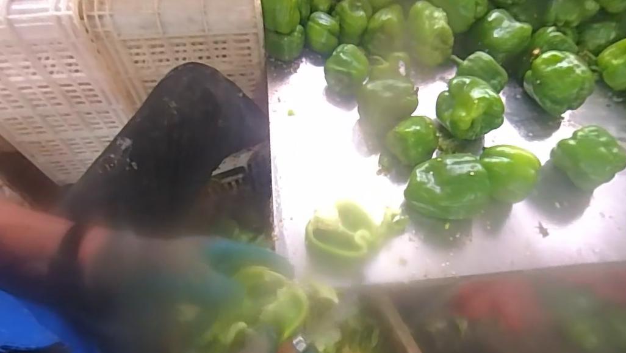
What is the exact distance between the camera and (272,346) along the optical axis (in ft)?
1.23

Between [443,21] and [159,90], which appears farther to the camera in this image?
[443,21]

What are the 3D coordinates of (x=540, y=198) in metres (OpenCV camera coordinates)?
(0.363, 0.034, 0.595)

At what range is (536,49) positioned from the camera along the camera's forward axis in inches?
26.74

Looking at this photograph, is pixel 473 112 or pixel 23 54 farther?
pixel 23 54

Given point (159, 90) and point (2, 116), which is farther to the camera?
point (2, 116)

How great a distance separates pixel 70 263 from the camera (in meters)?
0.39

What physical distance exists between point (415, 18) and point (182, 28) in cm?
43.0

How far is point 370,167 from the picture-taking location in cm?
61.5

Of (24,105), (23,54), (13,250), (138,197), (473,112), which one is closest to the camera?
(13,250)

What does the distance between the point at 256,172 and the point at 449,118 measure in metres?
0.40

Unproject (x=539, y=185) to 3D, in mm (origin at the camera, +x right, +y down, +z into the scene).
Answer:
(368, 15, 608)

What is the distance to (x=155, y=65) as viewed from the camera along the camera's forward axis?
28.41 inches

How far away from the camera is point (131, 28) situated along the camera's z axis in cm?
64.1

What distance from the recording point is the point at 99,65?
27.08 inches

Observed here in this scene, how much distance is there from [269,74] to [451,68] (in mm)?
355

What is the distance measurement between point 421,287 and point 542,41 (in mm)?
541

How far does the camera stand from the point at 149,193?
0.52 meters

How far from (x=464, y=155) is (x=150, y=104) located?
0.46 meters

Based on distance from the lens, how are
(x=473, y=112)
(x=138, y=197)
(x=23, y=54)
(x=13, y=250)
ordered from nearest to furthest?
(x=13, y=250) → (x=138, y=197) → (x=473, y=112) → (x=23, y=54)

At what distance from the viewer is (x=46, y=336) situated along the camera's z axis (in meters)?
0.33

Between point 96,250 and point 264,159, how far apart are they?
40.6 centimetres

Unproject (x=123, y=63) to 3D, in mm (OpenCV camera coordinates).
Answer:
(-352, -209, 694)
